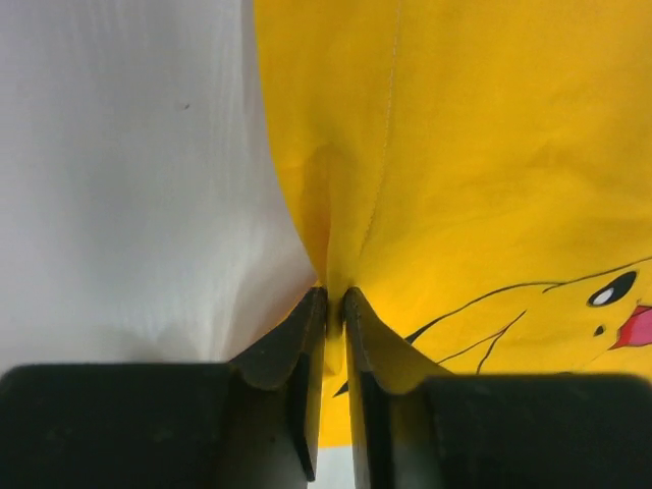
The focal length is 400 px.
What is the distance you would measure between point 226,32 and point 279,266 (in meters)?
0.09

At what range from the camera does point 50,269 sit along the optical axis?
154 millimetres

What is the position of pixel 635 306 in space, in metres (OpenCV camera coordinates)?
(0.171, 0.034, 0.221)

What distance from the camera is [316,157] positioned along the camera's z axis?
0.472 feet

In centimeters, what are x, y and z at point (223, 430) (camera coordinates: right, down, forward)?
(-1.1, 1.8, 3.9)

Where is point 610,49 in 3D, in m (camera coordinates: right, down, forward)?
(0.098, -0.069, 0.138)

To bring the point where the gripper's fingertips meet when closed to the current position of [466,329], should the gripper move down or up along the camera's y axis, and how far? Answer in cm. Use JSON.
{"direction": "down", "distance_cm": 2.6}

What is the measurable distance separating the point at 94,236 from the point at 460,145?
143 mm

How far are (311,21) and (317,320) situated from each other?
0.295 feet

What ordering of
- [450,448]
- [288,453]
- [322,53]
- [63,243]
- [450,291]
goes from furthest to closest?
1. [450,291]
2. [63,243]
3. [322,53]
4. [288,453]
5. [450,448]

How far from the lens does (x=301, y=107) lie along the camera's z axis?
0.436ft

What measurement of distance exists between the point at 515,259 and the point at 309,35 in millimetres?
137

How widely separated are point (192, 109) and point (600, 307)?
0.23 metres

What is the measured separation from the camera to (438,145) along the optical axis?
14.8cm

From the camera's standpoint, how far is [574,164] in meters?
0.16

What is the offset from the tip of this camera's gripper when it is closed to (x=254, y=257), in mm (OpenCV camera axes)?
(-33, -14, 17)

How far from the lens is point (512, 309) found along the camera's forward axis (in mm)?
209

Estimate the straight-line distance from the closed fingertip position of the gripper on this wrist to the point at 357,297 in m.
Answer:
0.02

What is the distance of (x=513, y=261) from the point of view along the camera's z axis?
0.623 ft

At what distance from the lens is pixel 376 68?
0.13 m

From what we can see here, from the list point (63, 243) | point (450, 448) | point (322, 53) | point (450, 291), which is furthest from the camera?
point (450, 291)

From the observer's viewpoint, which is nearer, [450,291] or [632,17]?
[632,17]

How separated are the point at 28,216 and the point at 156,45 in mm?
78

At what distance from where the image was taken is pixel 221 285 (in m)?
0.17

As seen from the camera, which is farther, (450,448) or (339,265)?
(339,265)

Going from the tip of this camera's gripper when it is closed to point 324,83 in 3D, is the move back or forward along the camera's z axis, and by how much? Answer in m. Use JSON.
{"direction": "back", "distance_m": 0.020}
